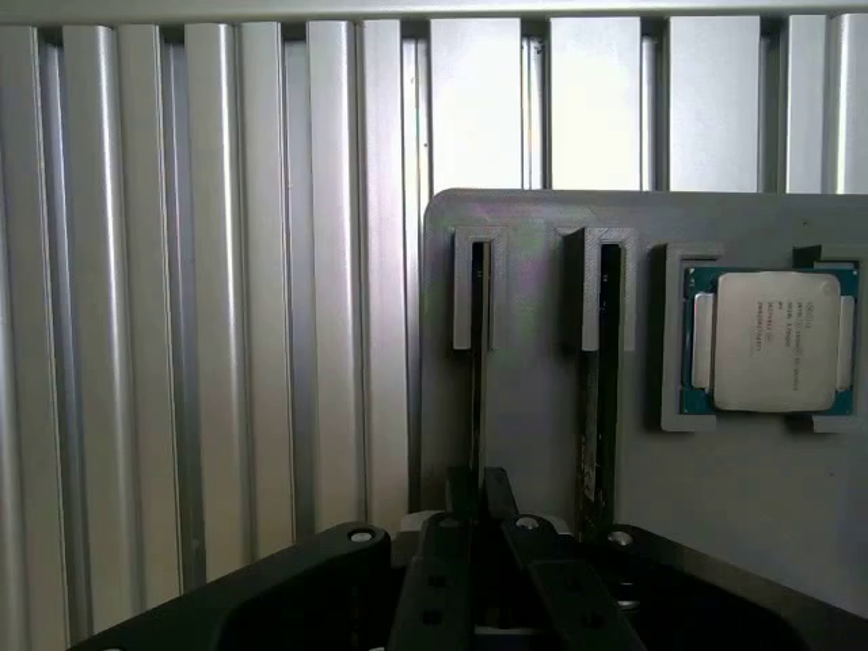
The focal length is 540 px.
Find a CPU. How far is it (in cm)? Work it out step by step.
Position in the image: (772, 341)
Edge pixels: (686, 339), (852, 340)
Span in pixels = √((852 − 686)² + (340 − 339)²) = 166 px
Real span ≈ 5.1 cm
Depth = focal length × real span / span in pixels = 540 × 5.1 / 166 = 16.6 cm
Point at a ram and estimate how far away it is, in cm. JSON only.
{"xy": [478, 368], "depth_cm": 15.9}
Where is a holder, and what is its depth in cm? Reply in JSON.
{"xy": [543, 408], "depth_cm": 17.2}
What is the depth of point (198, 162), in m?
0.177
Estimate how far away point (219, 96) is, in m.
0.176
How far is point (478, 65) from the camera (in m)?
0.175
